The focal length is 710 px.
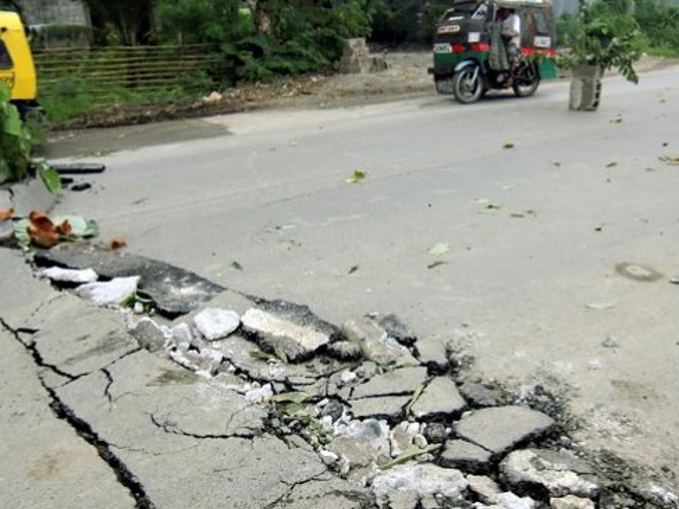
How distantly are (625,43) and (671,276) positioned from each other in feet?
26.0

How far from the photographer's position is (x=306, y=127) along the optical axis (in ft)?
36.5

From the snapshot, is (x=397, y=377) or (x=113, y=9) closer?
(x=397, y=377)

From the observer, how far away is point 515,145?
9.14 metres

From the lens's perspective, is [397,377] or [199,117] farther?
[199,117]

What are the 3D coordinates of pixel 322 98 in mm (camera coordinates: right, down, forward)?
(-365, -3211, 14413)

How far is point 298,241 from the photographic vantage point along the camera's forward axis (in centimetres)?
551

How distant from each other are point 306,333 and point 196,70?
12.8 metres

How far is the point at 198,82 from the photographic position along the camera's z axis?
15.1 m

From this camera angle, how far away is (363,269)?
488 cm

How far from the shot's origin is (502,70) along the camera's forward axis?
13.0 m

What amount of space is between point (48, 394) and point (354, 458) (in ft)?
4.81

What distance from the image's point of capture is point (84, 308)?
13.1 feet

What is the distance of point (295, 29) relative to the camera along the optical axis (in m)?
16.9

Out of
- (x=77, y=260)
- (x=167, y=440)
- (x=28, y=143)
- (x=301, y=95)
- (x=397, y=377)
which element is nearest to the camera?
(x=167, y=440)

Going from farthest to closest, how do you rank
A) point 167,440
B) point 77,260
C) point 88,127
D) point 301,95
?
1. point 301,95
2. point 88,127
3. point 77,260
4. point 167,440

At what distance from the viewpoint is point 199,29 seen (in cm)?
1572

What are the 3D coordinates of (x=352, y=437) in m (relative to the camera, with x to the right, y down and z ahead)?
(0.05, 0.74, 2.88)

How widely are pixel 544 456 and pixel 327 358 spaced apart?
1172mm

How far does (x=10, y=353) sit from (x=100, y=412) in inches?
36.7

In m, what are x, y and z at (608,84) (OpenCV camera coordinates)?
(5.98, -3.80, 16.04)

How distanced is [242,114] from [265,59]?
3646 millimetres

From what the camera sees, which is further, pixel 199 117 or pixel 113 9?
pixel 113 9
